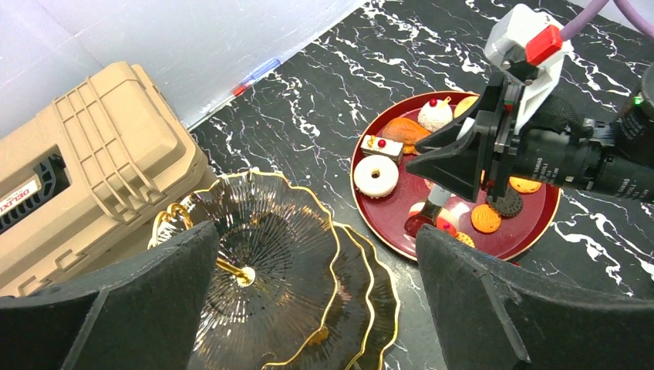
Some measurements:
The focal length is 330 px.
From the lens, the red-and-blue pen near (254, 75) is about 707 mm away.
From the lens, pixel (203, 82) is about 660 mm away.
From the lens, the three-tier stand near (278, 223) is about 286 mm away.
